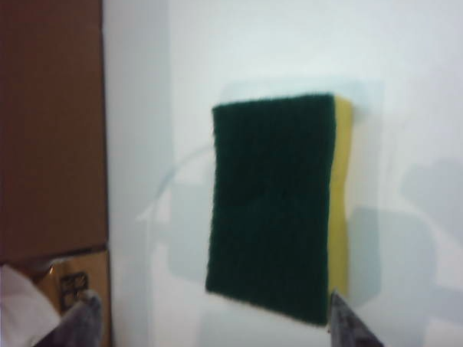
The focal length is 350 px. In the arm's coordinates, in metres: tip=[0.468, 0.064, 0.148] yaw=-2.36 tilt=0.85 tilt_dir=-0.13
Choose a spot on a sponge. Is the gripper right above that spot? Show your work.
Sponge: pixel (274, 144)
Going straight down, the gripper lands at: (331, 256)
Gap right in the image ~ -0.028 m
Gap up in the image ~ 0.053 m
Image right, in the arm's axes = (cos(yaw), sin(yaw)) = (cos(-2.36), sin(-2.36)) = (-0.710, -0.704)
Image up, in the arm's axes = (-sin(yaw), cos(yaw)) = (0.704, -0.710)
Move = gap right * image right + gap up * image up = -0.028 * (-0.710, -0.704) + 0.053 * (0.704, -0.710) = (0.057, -0.018) m
Goal = tip + move = (0.468, 0.064) + (0.057, -0.018) = (0.525, 0.046) m
Length of the move = sqrt(0.057**2 + (-0.018)**2) = 0.060 m
Lined up (within 0.02 m)? 0.060 >= 0.02, so no
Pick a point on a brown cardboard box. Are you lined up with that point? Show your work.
Brown cardboard box: pixel (93, 266)
Going straight down, the gripper lands at: (331, 256)
Gap right in the image ~ -0.197 m
Gap up in the image ~ -0.031 m
Image right, in the arm's axes = (cos(yaw), sin(yaw)) = (cos(-2.36), sin(-2.36)) = (-0.710, -0.704)
Image up, in the arm's axes = (-sin(yaw), cos(yaw)) = (0.704, -0.710)
Move = gap right * image right + gap up * image up = -0.197 * (-0.710, -0.704) + (-0.031) * (0.704, -0.710) = (0.118, 0.161) m
Goal = tip + move = (0.468, 0.064) + (0.118, 0.161) = (0.586, 0.225) m
Length of the move = sqrt(0.118**2 + 0.161**2) = 0.200 m
Lined up (within 0.02 m)? 0.200 >= 0.02, so no
